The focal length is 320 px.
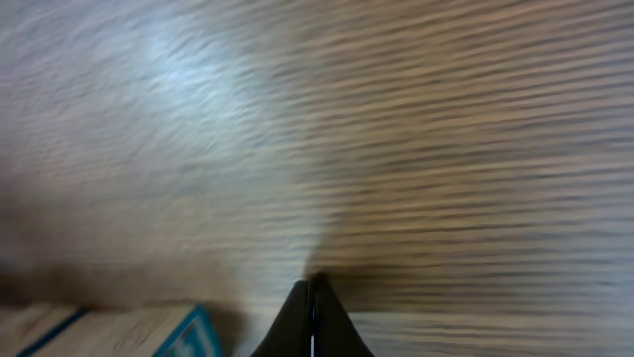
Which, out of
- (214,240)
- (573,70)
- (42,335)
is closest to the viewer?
(573,70)

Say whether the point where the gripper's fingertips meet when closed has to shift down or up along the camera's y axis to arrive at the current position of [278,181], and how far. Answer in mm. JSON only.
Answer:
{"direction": "up", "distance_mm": 34}

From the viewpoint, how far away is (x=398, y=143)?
0.07m

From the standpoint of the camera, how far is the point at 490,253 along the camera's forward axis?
7.7cm

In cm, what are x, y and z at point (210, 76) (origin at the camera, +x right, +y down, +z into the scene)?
(-2.7, -2.6, 8.3)

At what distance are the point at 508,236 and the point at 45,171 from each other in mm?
146

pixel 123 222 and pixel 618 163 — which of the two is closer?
pixel 618 163

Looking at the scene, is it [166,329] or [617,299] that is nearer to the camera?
[617,299]

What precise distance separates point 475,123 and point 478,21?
20 millimetres

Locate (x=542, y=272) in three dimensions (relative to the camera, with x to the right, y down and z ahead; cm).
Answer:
(5.4, 2.2, 7.5)

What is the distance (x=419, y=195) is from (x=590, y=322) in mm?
50

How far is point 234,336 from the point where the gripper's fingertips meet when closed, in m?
0.04

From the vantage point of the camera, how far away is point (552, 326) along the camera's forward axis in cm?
7.8

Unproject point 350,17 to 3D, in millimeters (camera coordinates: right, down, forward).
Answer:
(8, -34, 69)

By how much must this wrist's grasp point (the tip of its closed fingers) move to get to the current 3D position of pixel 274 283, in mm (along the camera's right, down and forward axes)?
(-12, -2, 4)

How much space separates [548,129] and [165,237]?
0.11 m

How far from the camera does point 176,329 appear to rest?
103mm

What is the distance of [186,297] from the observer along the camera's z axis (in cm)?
11.3

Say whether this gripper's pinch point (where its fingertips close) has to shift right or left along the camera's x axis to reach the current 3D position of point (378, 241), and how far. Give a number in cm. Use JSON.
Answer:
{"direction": "right", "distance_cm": 1.7}

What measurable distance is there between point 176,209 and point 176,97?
3.5cm

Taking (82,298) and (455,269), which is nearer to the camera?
(455,269)

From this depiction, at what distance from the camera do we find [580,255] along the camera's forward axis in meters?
0.07

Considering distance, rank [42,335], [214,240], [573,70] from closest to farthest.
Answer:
1. [573,70]
2. [214,240]
3. [42,335]

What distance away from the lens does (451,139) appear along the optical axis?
71 millimetres

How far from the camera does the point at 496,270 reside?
7.8 cm

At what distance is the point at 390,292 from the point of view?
0.288 feet

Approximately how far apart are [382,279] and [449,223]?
0.078 feet
